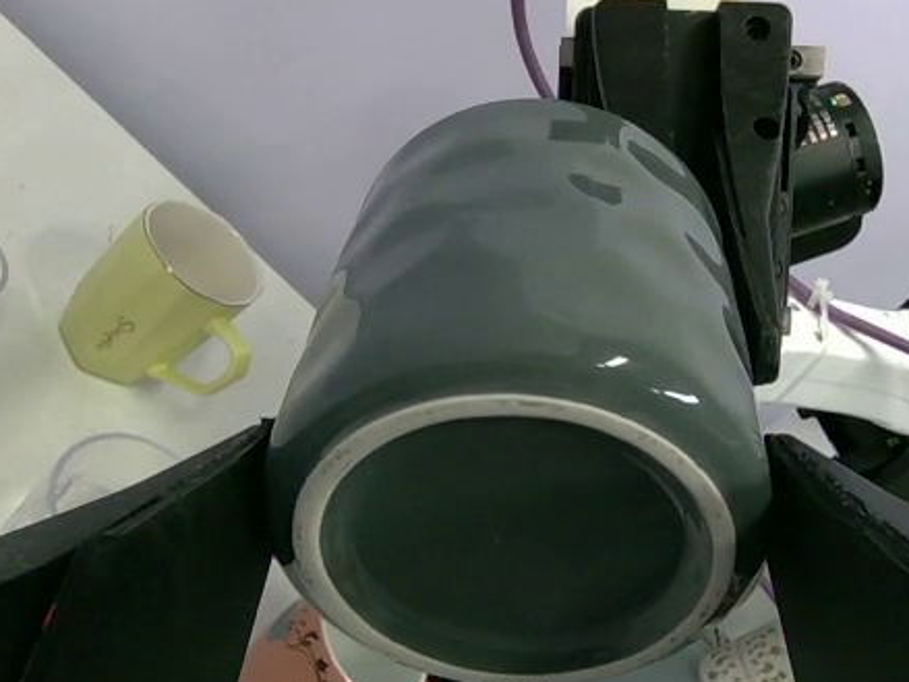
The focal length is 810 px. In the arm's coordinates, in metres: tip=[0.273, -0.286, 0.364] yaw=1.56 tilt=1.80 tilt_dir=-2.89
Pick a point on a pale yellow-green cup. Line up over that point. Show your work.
Pale yellow-green cup: pixel (170, 282)
Where the gripper would land: below the picture
Offset right in the picture ≈ -0.062 m
Offset up in the picture ≈ 0.305 m
Picture right, in the arm's axes = (cos(yaw), sin(yaw)) = (cos(1.56), sin(1.56)) = (0.011, 1.000)
Picture up, in the arm's axes = (-sin(yaw), cos(yaw)) = (-1.000, 0.011)
Move = offset right * picture right + offset up * picture up = -0.062 * (0.011, 1.000) + 0.305 * (-1.000, 0.011) = (-0.306, -0.059) m
Target = tip + move = (0.273, -0.286) + (-0.306, -0.059) = (-0.033, -0.345) m
Length of the move = sqrt((-0.306)^2 + (-0.059)^2) = 0.312 m
Lined up already (within 0.02 m)? 0.312 >= 0.02, so no
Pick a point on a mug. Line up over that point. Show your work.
Mug: pixel (309, 680)
Where the gripper would land: below the picture
Offset right in the picture ≈ 0.122 m
Offset up in the picture ≈ 0.157 m
Picture right, in the arm's axes = (cos(yaw), sin(yaw)) = (cos(1.56), sin(1.56)) = (0.011, 1.000)
Picture up, in the arm's axes = (-sin(yaw), cos(yaw)) = (-1.000, 0.011)
Move = offset right * picture right + offset up * picture up = 0.122 * (0.011, 1.000) + 0.157 * (-1.000, 0.011) = (-0.156, 0.124) m
Target = tip + move = (0.273, -0.286) + (-0.156, 0.124) = (0.117, -0.162) m
Length of the move = sqrt((-0.156)^2 + 0.124^2) = 0.199 m
Lined up already (within 0.02 m)? 0.199 >= 0.02, so no
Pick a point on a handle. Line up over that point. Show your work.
Handle: pixel (220, 328)
Where the gripper would land: below the picture
Offset right in the picture ≈ -0.022 m
Offset up in the picture ≈ 0.321 m
Picture right, in the arm's axes = (cos(yaw), sin(yaw)) = (cos(1.56), sin(1.56)) = (0.011, 1.000)
Picture up, in the arm's axes = (-sin(yaw), cos(yaw)) = (-1.000, 0.011)
Move = offset right * picture right + offset up * picture up = -0.022 * (0.011, 1.000) + 0.321 * (-1.000, 0.011) = (-0.321, -0.018) m
Target = tip + move = (0.273, -0.286) + (-0.321, -0.018) = (-0.048, -0.304) m
Length of the move = sqrt((-0.321)^2 + (-0.018)^2) = 0.322 m
Lined up already (within 0.02 m)? 0.322 >= 0.02, so no
